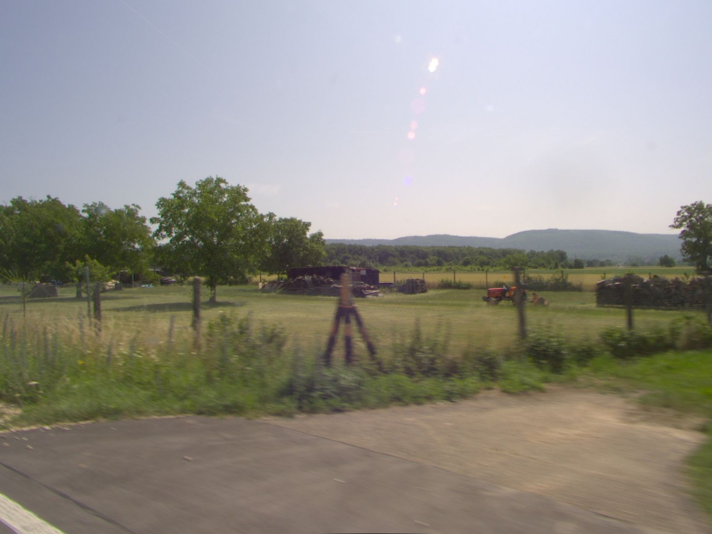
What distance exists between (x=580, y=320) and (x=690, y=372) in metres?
10.9

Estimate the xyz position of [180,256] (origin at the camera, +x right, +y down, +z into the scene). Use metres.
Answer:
(-12.31, -0.71, 31.14)

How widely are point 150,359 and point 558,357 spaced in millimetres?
7260

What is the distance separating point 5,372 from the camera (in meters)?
6.34

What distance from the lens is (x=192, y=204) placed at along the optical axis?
30.6 m

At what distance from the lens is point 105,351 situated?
698 centimetres

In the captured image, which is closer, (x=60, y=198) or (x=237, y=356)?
(x=237, y=356)

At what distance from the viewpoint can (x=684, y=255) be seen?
72.6 metres

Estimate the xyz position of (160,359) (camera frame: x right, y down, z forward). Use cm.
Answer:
(-301, 138, 685)

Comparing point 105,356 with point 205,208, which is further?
point 205,208

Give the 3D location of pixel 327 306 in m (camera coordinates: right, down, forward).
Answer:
(-1.79, 2.38, 27.28)

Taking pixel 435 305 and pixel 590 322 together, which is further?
pixel 435 305

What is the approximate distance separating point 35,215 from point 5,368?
39919mm

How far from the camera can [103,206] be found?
138 feet

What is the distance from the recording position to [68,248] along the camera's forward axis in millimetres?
41608

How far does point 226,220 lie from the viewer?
98.8 feet

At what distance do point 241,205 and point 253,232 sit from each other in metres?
2.00

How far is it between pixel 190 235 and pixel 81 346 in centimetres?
2445

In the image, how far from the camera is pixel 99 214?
136 feet

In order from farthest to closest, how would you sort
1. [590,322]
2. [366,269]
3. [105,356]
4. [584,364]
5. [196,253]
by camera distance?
1. [366,269]
2. [196,253]
3. [590,322]
4. [584,364]
5. [105,356]

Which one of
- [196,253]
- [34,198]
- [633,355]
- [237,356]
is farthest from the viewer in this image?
[34,198]

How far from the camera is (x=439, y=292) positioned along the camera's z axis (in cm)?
4063

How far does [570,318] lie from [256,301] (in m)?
22.1
